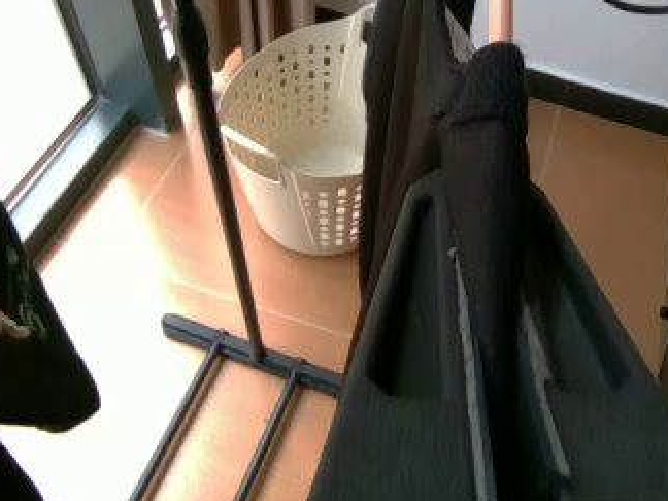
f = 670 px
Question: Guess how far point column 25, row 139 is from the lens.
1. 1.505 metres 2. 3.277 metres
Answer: 1

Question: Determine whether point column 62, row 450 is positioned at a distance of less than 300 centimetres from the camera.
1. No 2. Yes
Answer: 2

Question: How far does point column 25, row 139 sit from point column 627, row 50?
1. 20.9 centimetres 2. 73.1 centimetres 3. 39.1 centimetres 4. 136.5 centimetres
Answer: 4

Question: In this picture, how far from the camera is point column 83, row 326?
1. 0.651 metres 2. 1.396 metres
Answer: 2

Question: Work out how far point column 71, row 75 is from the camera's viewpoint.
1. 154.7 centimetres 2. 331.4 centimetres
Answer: 1

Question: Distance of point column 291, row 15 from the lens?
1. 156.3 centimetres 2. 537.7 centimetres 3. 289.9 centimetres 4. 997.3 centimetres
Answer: 1

